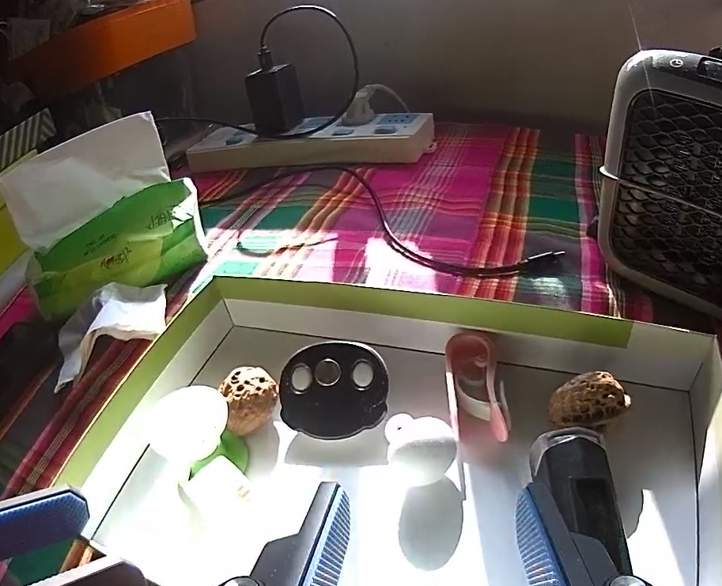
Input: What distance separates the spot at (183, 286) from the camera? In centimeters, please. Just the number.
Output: 31.2
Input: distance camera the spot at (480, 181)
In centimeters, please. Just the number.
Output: 37.5
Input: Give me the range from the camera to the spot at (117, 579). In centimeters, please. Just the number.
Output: 9.9
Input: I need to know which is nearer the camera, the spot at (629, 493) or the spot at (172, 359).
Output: spot at (629, 493)
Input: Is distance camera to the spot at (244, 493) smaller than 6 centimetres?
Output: no
